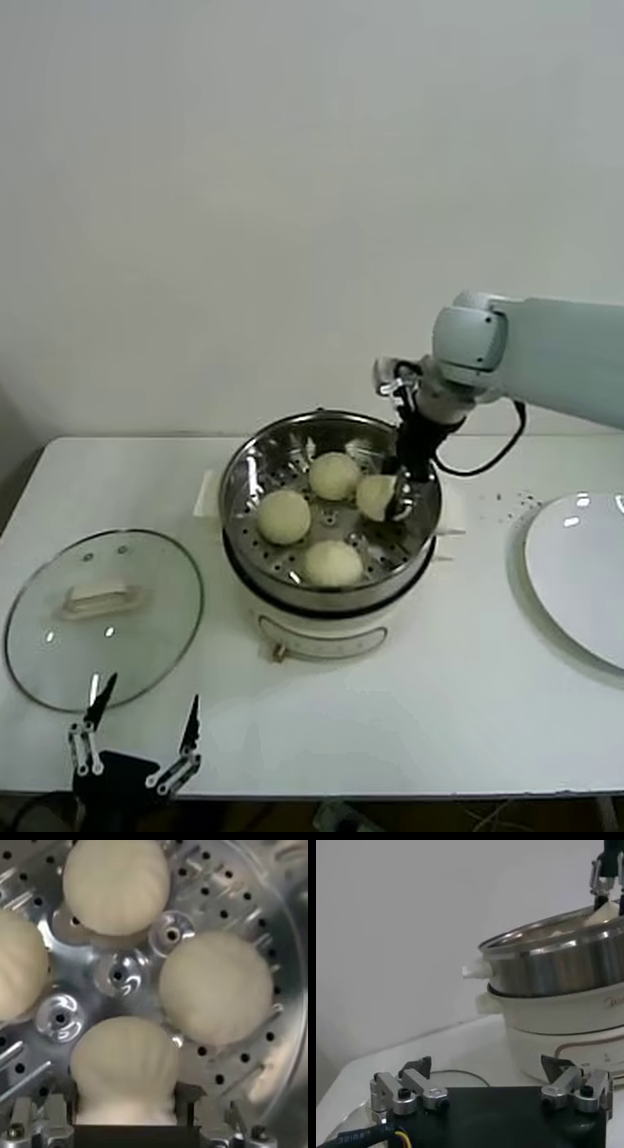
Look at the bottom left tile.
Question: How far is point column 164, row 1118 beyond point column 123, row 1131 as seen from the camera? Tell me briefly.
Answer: About 64 millimeters.

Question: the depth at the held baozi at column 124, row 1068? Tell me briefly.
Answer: About 230 millimeters.

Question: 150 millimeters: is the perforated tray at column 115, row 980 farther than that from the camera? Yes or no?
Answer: Yes

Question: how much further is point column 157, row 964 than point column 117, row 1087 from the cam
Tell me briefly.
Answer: 53 millimeters behind.

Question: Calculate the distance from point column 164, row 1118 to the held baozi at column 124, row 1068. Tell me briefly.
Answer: 38 millimeters or so.

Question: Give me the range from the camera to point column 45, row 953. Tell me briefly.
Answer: About 246 millimeters.

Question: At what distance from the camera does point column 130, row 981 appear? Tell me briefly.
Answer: 275 millimeters from the camera.

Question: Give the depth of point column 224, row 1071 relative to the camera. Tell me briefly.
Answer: Roughly 276 millimeters.

